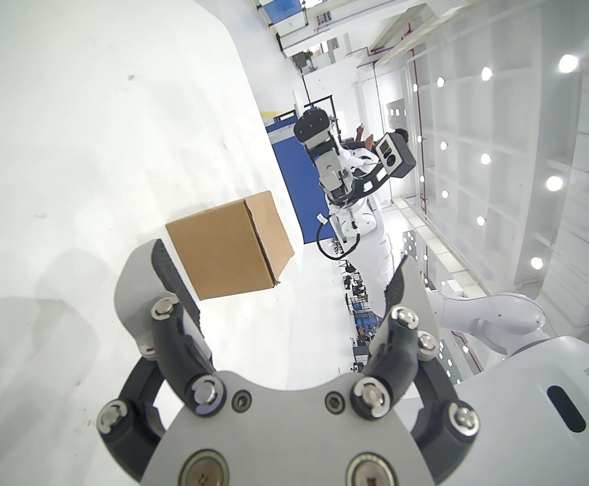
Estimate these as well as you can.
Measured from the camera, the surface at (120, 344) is 0.137 m away.
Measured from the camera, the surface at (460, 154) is 4.632 m away.
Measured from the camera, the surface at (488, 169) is 4.150 m away.
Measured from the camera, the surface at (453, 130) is 4.689 m away.
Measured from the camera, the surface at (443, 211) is 5.754 m away.
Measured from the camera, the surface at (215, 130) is 0.326 m away.
